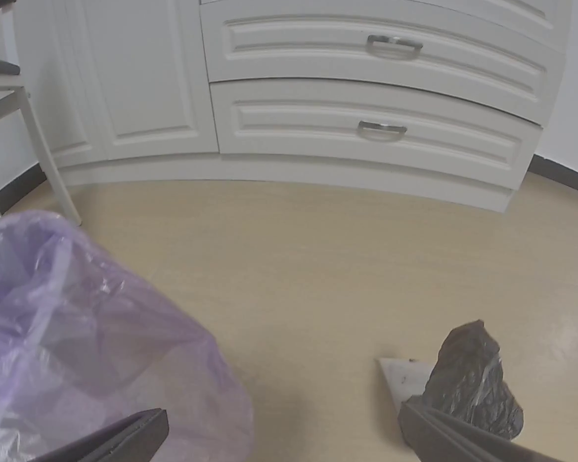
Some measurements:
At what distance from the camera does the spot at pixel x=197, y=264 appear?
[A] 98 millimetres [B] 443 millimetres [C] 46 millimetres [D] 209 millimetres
B
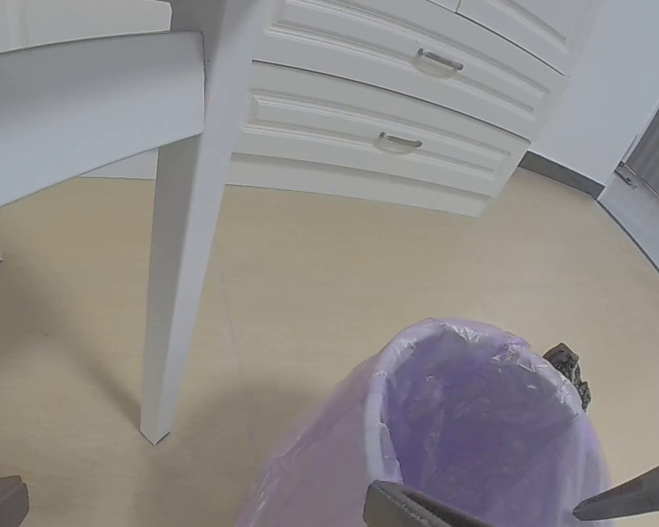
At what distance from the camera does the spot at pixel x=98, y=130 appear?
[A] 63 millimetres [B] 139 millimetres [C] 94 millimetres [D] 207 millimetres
C
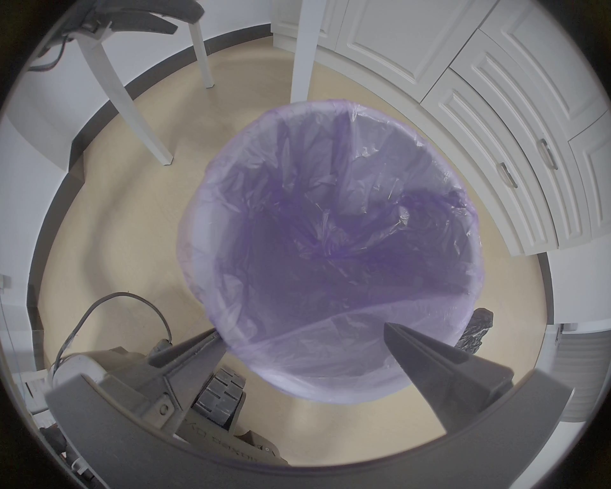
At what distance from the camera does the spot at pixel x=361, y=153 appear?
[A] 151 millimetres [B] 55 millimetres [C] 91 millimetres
A
